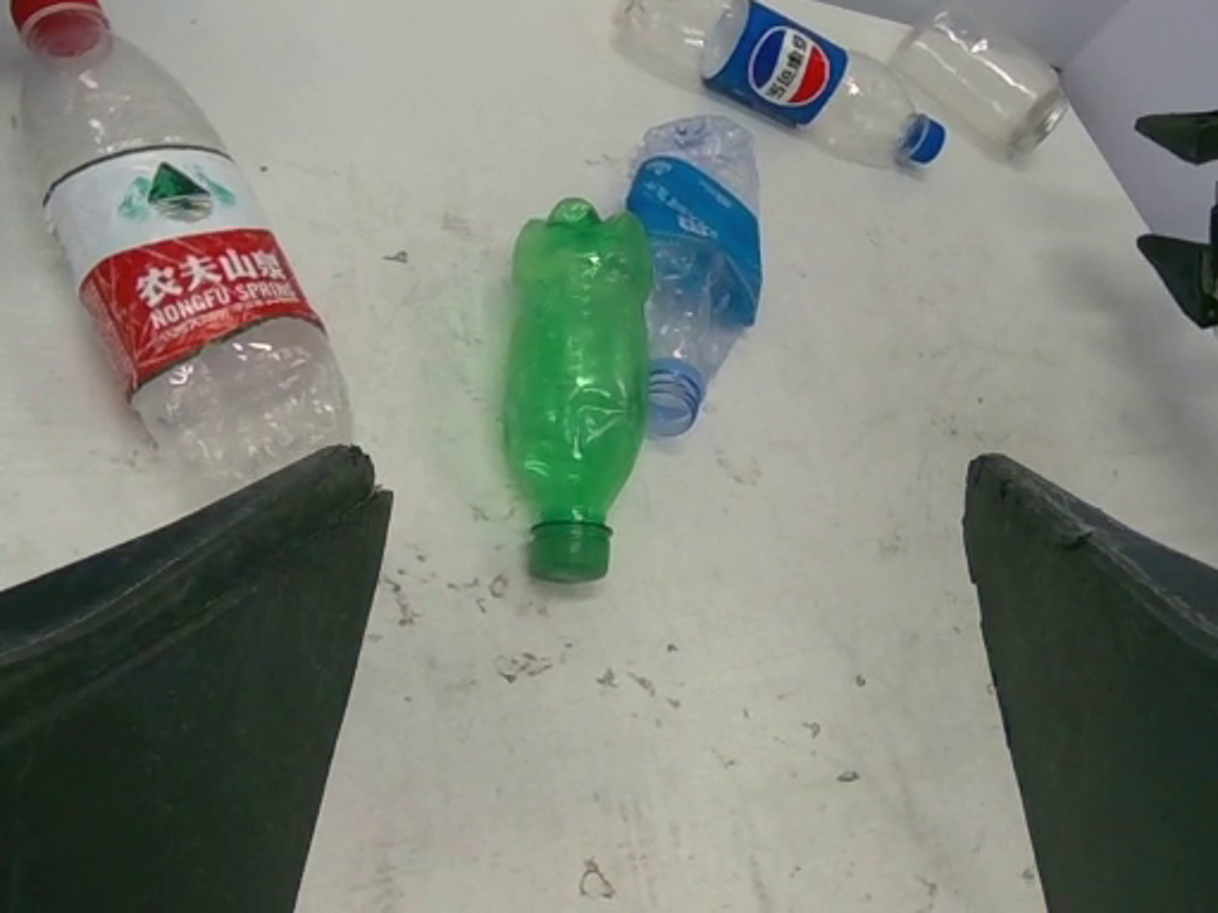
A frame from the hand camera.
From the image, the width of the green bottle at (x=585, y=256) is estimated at 0.057 meters.
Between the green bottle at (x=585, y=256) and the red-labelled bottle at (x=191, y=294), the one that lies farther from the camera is the green bottle.
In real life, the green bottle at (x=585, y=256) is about 0.160 meters long.
